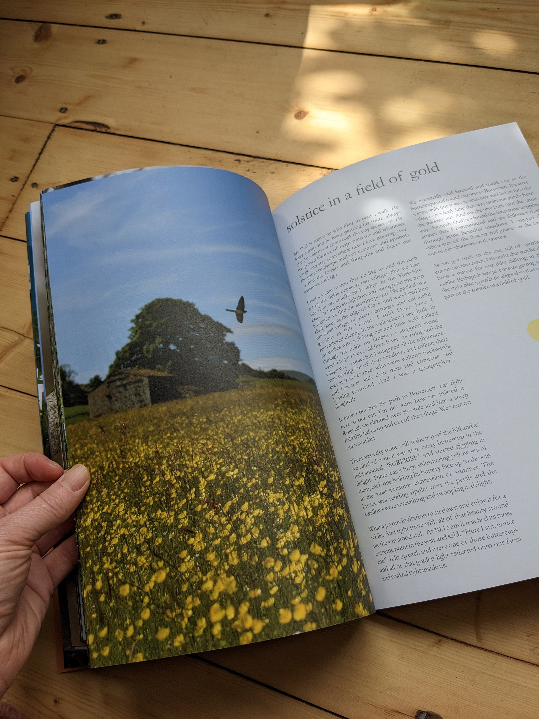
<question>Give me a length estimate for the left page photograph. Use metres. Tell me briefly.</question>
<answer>Physically, the left page photograph is about 0.235m in length.</answer>
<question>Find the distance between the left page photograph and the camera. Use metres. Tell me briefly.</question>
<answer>The distance from the camera to the left page photograph is 0.310m.</answer>
